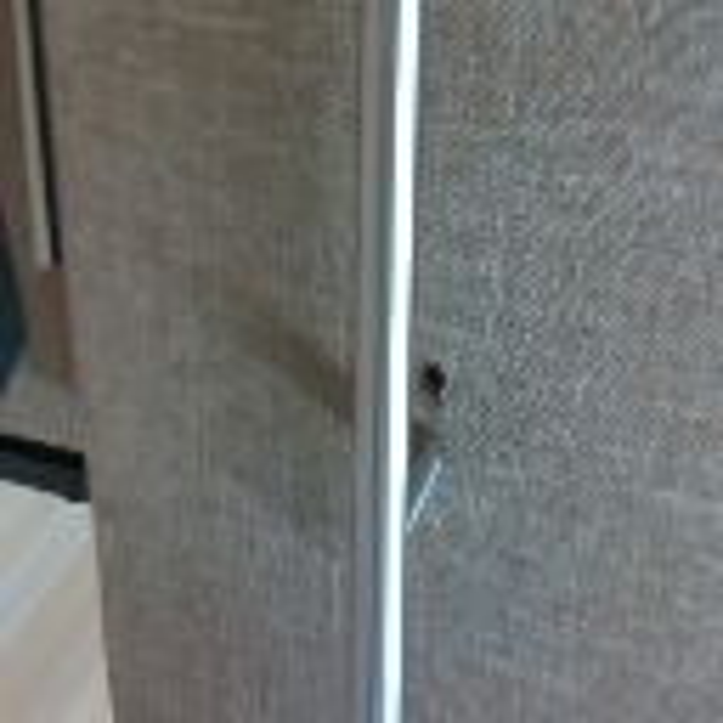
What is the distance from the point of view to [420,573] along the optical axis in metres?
0.179

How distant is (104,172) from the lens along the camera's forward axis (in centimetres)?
17.8

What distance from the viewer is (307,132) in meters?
0.160

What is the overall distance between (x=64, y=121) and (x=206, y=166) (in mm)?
40

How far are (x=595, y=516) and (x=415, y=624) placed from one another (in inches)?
2.04

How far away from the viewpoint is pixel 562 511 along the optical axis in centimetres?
16.3

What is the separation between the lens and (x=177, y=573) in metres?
0.203

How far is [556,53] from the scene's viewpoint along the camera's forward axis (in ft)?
0.463

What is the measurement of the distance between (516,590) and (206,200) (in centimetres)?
10.5

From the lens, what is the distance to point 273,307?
173mm

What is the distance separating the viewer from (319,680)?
0.645 ft

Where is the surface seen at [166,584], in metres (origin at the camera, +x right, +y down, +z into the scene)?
(-0.057, 0.049, 0.205)

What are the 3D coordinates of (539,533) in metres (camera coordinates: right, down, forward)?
(0.042, 0.031, 0.167)

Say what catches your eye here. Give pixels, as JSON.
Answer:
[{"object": "slim vertical metal strip", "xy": [392, 341]}]

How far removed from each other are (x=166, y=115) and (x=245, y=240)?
0.095ft
